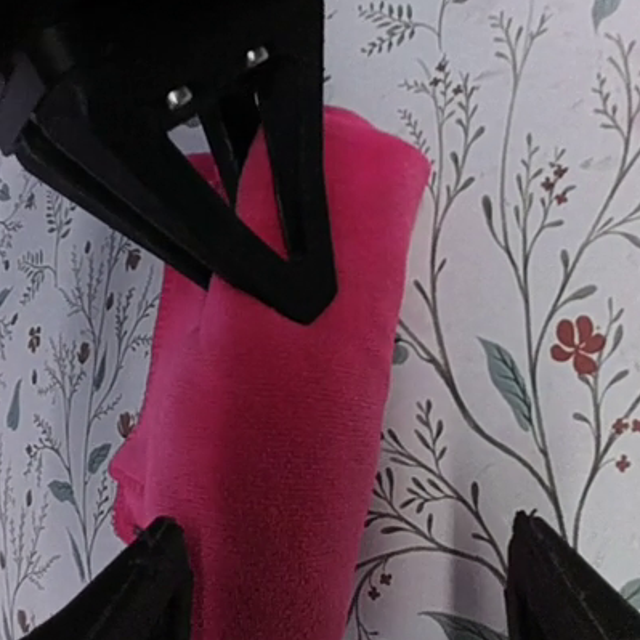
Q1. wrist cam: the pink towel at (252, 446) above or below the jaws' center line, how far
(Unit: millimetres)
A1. Up: 2 mm.

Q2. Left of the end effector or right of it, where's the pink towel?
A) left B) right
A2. A

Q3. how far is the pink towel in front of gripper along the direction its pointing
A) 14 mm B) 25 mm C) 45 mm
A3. B

